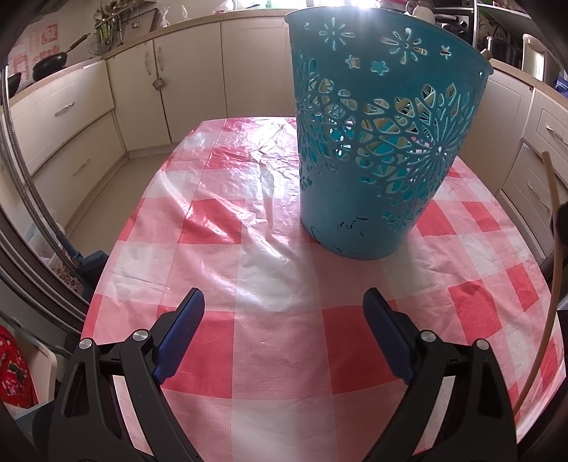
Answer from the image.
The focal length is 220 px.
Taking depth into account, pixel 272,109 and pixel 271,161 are 918 millimetres apart.
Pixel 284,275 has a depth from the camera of 150 millimetres.
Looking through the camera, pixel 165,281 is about 140 millimetres away.
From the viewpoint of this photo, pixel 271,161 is 253 millimetres away.
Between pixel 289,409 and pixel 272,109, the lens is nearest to pixel 289,409.
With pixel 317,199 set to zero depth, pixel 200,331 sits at -25 millimetres.
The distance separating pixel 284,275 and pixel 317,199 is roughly 57 millimetres.
